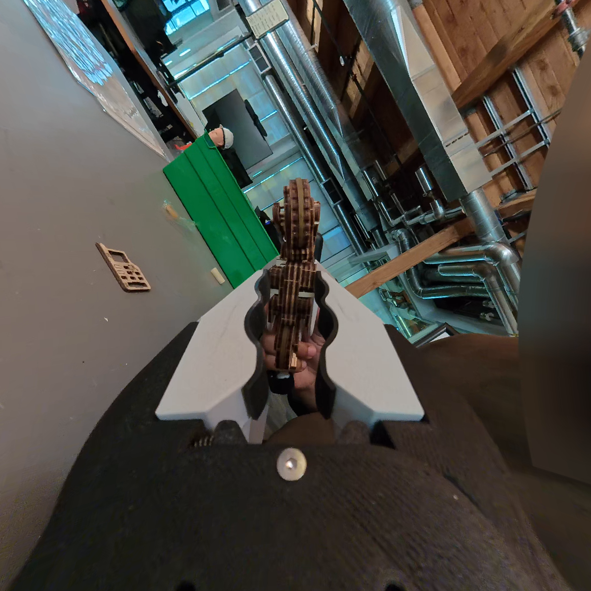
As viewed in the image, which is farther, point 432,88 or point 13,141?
point 432,88

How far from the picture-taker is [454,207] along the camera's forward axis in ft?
9.70

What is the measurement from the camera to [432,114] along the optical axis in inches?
90.18

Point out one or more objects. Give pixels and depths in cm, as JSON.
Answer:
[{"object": "green bin", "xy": [217, 223], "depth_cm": 43.6}, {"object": "small perforated wooden offcut", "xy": [123, 268], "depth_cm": 17.9}, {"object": "brown layered wooden model", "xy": [295, 243], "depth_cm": 13.1}, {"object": "grey table", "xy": [48, 191], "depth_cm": 15.6}]

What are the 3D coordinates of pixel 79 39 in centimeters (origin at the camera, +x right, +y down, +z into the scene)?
(-35.0, -41.4, 40.1)

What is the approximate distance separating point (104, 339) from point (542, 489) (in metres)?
0.29

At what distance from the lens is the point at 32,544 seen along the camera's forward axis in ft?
0.24

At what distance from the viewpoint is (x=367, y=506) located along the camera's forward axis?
0.04 m

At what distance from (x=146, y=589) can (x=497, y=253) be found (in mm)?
2885

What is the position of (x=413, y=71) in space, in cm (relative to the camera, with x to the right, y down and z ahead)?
(107.2, -203.7, 225.2)

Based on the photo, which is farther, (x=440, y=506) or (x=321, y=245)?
(x=321, y=245)

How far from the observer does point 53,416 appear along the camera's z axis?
0.312 ft

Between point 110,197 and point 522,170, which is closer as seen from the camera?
point 110,197

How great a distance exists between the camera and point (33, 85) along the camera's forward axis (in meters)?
0.21

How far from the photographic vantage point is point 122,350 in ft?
0.47

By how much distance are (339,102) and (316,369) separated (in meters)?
5.28

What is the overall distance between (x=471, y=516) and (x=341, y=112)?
538.1 centimetres

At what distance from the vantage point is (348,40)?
11.839 ft
